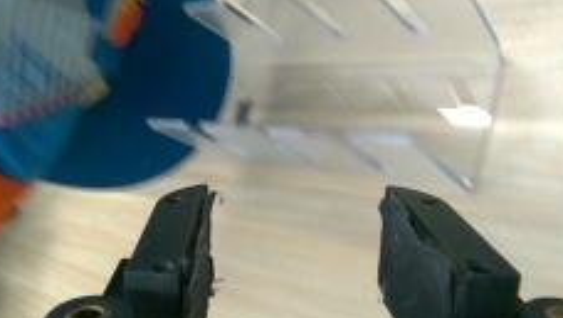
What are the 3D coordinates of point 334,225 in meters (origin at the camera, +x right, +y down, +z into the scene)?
(0.026, 0.034, 0.271)

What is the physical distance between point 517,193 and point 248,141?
0.12 metres

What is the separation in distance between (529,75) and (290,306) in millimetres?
154

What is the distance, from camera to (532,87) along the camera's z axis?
9.35 inches

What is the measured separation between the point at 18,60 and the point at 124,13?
40 mm

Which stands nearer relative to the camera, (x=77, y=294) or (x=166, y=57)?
(x=166, y=57)

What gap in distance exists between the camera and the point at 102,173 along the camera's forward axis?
0.28 metres

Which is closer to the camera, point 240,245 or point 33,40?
point 33,40

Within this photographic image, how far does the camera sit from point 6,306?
42.3 centimetres

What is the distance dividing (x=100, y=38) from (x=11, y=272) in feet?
1.12

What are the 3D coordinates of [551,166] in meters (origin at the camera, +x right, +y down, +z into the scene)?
(0.108, 0.003, 0.222)

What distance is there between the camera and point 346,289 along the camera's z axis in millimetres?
255

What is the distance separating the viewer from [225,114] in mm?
338

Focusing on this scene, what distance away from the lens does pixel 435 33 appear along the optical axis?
0.790ft

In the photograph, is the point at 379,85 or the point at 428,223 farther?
the point at 379,85

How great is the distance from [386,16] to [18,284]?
14.15 inches

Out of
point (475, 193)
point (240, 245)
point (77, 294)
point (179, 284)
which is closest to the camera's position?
point (179, 284)

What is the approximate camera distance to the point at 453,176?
0.22m

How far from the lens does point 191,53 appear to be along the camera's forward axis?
288mm

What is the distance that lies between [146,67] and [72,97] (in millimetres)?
93

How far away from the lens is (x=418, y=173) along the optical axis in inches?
8.98

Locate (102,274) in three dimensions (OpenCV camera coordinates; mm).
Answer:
(-125, 81, 363)

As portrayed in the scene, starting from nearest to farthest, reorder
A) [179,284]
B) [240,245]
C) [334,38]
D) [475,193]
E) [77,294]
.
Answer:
[179,284], [475,193], [334,38], [240,245], [77,294]
